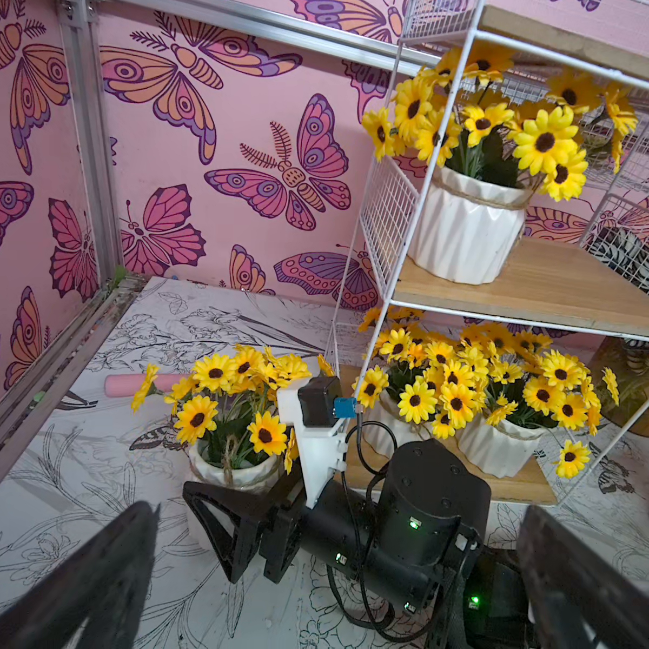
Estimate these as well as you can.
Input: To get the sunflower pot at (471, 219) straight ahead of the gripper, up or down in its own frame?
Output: up
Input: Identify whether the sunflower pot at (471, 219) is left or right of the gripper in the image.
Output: right
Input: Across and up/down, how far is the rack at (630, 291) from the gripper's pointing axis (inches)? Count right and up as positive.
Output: [12.1, -2.4]
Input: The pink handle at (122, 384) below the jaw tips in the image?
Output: no
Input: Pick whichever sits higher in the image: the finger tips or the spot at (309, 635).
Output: the finger tips
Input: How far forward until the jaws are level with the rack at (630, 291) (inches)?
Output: 11.3
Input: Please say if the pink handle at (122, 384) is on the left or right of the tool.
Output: left
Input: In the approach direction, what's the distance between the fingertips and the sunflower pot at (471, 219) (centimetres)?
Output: 22.9
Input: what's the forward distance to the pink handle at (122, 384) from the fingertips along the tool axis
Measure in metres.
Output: 0.303
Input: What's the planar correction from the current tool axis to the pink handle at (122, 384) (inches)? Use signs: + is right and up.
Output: [-10.4, -7.2]
